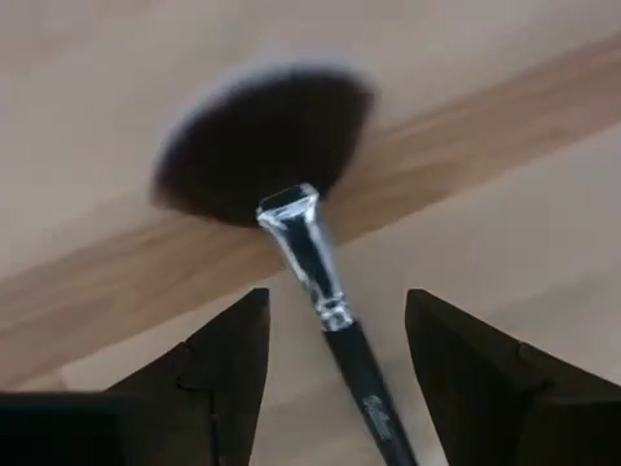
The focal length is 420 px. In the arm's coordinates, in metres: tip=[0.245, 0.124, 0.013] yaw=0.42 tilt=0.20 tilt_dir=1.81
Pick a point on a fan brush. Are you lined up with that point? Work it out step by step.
Fan brush: at (300, 220)
Going straight down, the gripper lands at: (331, 284)
Offset right in the image ≈ -0.010 m
Offset up in the image ≈ 0.021 m
Image right, in the arm's axes = (cos(yaw), sin(yaw)) = (cos(0.42), sin(0.42)) = (0.913, 0.408)
Image up, in the arm's axes = (-sin(yaw), cos(yaw)) = (-0.408, 0.913)
Move = offset right * image right + offset up * image up = -0.010 * (0.913, 0.408) + 0.021 * (-0.408, 0.913) = (-0.018, 0.015) m
New position = tip + move = (0.245, 0.124) + (-0.018, 0.015) = (0.227, 0.139) m
Distance to move = sqrt((-0.018)^2 + 0.015^2) = 0.023 m
Lined up (within 0.02 m)? 0.023 >= 0.02, so no
